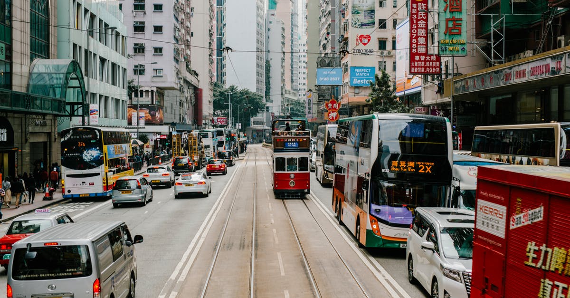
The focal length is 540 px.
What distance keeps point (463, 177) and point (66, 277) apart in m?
12.0

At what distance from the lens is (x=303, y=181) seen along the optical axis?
3052 centimetres

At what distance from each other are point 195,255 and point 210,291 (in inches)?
153

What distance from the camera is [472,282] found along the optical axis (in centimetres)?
790

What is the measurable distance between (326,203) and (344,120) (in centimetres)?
891

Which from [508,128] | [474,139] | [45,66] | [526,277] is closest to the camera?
[526,277]

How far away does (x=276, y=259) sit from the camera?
1493 cm

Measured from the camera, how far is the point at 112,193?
27.5 m

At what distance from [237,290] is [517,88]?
69.9ft

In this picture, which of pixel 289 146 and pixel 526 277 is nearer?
pixel 526 277

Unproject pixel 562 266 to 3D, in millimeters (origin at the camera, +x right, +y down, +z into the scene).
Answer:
(2826, 1194, 5488)

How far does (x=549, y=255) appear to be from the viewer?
18.9 feet

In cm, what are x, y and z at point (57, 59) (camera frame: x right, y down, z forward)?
(-1644, -649, 3900)

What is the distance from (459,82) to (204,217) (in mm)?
16989

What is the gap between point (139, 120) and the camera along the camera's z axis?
6153cm

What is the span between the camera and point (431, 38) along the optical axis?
4209cm

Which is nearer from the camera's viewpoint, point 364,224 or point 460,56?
point 364,224

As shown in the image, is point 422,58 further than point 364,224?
Yes

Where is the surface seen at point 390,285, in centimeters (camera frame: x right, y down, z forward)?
(236, 307, 1212)

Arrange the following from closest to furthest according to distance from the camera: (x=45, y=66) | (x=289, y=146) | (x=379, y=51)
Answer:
(x=289, y=146) < (x=45, y=66) < (x=379, y=51)

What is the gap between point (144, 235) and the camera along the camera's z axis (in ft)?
62.4

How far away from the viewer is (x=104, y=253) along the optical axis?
8.78m

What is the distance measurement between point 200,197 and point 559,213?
2755cm
